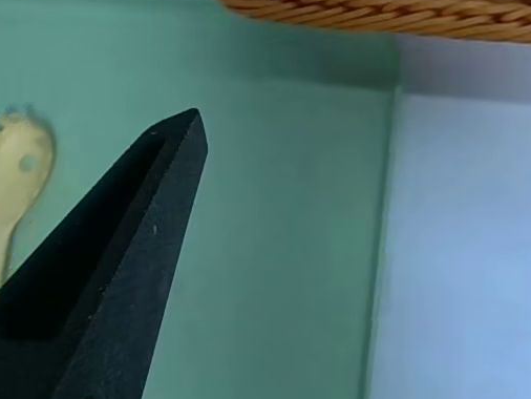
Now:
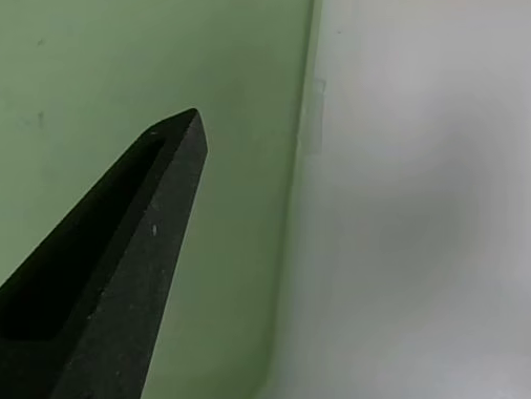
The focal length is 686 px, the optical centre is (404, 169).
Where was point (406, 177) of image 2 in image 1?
[456, 341]
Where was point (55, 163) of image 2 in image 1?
[189, 321]
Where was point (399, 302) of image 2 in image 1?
out of view
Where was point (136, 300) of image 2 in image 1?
on the gripper
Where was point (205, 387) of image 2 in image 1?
out of view
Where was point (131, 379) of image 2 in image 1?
on the gripper
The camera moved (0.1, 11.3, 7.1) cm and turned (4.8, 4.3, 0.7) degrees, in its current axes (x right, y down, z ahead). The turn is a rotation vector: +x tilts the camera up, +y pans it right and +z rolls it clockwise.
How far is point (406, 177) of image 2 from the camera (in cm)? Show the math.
In image 1: (456, 341)
Lens distortion: small
Without the rotation = (456, 341) rotated by (-4.8, -4.3, -0.7) degrees = (408, 403)
Shift in y = 403 - 177 = 226 px
Pixels from centre = 403 - 169 = 234 px
Depth = (focal length × move down - pixels from centre × move ahead) / shift = (686 × 11.3 - 234 × 7.1) / 226 = (7751.8 - 1661.4) / 226 = 6090.4 / 226 = 26.9 cm
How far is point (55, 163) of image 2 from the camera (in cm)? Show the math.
In image 1: (189, 321)
Lens distortion: small
Without the rotation = (189, 321) rotated by (-4.8, -4.3, -0.7) degrees = (128, 391)
Shift in y = 391 - 163 = 228 px
Pixels from centre = 391 - 169 = 222 px
Depth = (focal length × move down - pixels from centre × move ahead) / shift = (686 × 11.3 - 222 × 7.1) / 228 = (7751.8 - 1576.2) / 228 = 6175.6 / 228 = 27.1 cm
